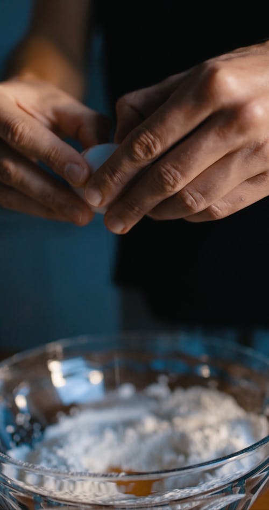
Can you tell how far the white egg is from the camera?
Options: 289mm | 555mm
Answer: 555mm
